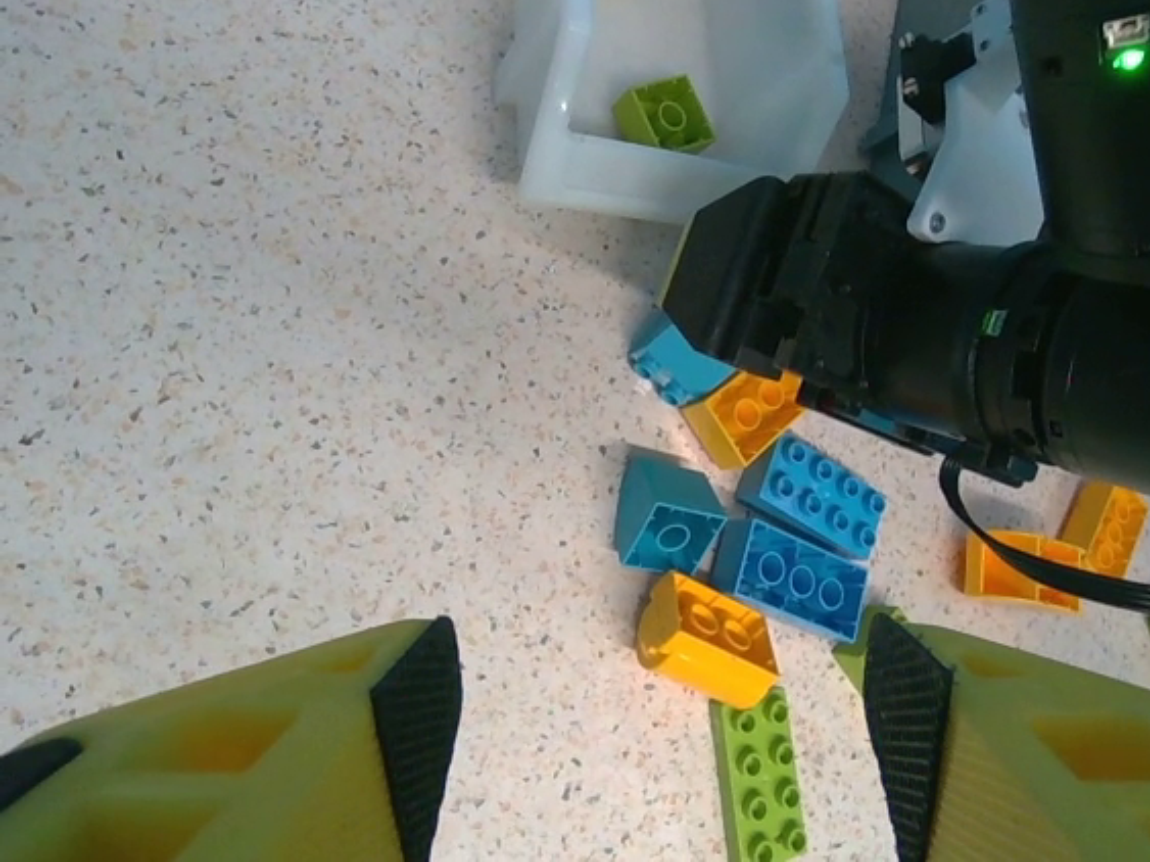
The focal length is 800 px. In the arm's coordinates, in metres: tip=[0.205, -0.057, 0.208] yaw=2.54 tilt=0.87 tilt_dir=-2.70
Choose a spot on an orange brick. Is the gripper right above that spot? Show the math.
Orange brick: at (707, 640)
Where the gripper would land: (359, 602)
Offset right in the image ~ 0.120 m
Offset up in the image ~ -0.014 m
Image right, in the arm's axes = (cos(yaw), sin(yaw)) = (cos(2.54), sin(2.54)) = (-0.824, 0.566)
Image up, in the arm's axes = (-sin(yaw), cos(yaw)) = (-0.566, -0.824)
Move = offset right * image right + offset up * image up = 0.120 * (-0.824, 0.566) + (-0.014) * (-0.566, -0.824) = (-0.091, 0.079) m
New position = tip + move = (0.205, -0.057) + (-0.091, 0.079) = (0.114, 0.022) m
Length of the move = sqrt((-0.091)**2 + 0.079**2) = 0.121 m
Lined up (within 0.02 m)? 0.121 >= 0.02, so no
